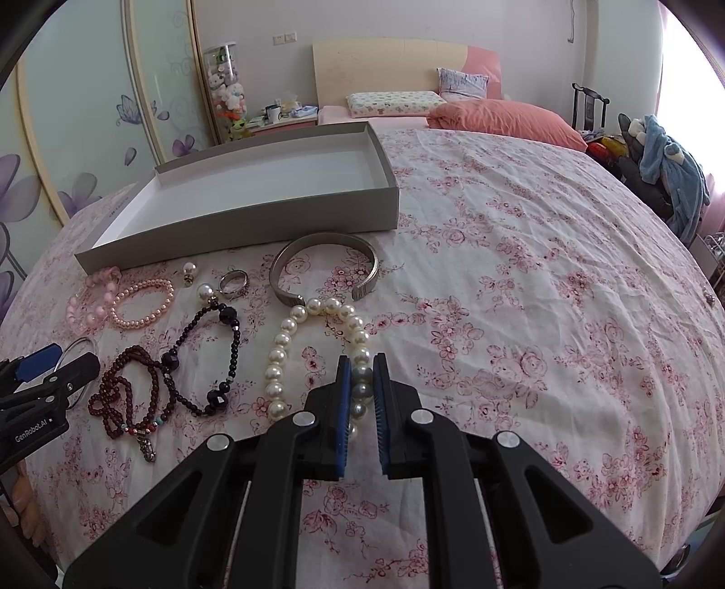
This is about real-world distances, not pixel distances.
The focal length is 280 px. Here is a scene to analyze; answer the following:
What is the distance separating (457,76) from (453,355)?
2.25 meters

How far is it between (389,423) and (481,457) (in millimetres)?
29

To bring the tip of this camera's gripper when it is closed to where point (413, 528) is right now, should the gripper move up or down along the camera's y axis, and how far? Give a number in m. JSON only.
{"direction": "down", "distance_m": 0.055}

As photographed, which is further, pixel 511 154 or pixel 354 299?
pixel 511 154

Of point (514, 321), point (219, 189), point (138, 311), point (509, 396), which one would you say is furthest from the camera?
point (219, 189)

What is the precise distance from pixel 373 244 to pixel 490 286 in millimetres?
82

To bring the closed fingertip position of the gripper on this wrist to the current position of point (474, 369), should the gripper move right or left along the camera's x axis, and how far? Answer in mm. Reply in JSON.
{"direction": "right", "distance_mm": 53}

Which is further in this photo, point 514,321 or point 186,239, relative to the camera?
point 186,239

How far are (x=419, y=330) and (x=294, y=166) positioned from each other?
0.25 metres

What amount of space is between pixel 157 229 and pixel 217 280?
0.232 ft

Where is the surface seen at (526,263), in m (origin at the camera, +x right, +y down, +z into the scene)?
(0.115, -0.022, 0.171)

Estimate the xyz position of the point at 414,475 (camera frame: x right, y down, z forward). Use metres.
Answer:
(0.014, 0.048, 0.063)

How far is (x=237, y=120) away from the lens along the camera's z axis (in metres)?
1.64

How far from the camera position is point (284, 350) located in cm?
13.7

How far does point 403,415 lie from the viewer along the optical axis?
78 mm

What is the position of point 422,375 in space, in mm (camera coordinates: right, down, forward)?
(28, 38, 125)

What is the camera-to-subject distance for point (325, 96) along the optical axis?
1.69 meters

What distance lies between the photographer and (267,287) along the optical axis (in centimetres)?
16.9

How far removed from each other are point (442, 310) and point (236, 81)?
220.5 cm

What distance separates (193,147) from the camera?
1.50 m

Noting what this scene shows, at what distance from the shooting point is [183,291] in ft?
0.56

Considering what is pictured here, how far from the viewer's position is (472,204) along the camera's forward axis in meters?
0.22

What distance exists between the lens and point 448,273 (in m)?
0.17

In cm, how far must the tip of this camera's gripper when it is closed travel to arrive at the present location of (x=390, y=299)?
4.6

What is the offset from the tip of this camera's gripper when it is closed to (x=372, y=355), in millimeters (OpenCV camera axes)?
(4, -7, 4)

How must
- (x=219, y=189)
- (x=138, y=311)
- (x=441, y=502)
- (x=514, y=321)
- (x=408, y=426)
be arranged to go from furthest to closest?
(x=219, y=189)
(x=138, y=311)
(x=514, y=321)
(x=408, y=426)
(x=441, y=502)

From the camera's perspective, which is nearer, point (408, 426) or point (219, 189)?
point (408, 426)
